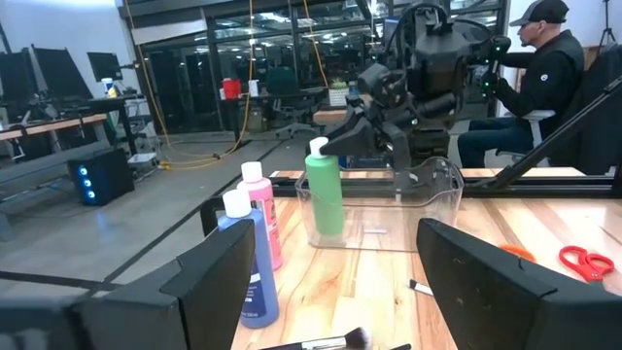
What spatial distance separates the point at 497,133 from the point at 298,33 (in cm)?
332.1

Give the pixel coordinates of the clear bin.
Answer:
(439, 210)

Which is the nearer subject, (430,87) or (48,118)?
(430,87)

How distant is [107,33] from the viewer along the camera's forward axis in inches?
169.11

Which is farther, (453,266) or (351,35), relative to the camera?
(351,35)

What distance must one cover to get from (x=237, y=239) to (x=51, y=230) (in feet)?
10.97

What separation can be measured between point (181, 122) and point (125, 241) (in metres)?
3.31

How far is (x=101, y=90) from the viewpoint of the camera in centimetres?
357.5

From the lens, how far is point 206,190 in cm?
320.8

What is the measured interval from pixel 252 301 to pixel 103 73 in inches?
161.34

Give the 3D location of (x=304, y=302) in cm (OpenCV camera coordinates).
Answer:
(-1.1, 16.0, 40.2)

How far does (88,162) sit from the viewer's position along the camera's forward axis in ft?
9.62

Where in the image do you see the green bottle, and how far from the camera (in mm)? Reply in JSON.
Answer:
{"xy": [324, 194], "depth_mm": 483}

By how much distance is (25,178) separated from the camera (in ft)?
9.85

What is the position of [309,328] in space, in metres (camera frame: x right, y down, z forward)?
(-0.004, 0.173, 0.361)

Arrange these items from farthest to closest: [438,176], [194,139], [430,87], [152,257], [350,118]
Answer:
[194,139]
[152,257]
[438,176]
[350,118]
[430,87]

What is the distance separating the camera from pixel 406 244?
18.81 inches

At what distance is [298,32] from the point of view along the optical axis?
4.45m

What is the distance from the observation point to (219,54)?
4749mm
